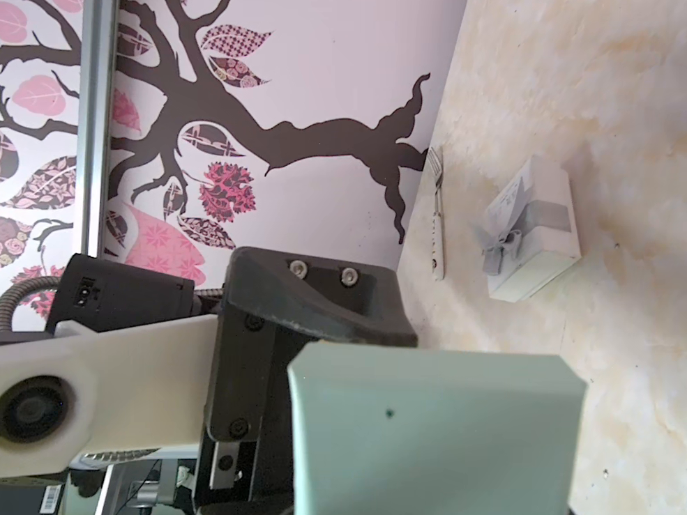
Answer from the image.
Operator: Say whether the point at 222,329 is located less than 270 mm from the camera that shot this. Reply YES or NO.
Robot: YES.
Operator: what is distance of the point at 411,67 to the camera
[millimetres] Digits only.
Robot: 706
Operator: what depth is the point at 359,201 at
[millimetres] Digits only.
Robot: 763
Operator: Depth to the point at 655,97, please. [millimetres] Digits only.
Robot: 254
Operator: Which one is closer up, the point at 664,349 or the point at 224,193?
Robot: point at 664,349
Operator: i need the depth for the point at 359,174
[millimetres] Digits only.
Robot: 749
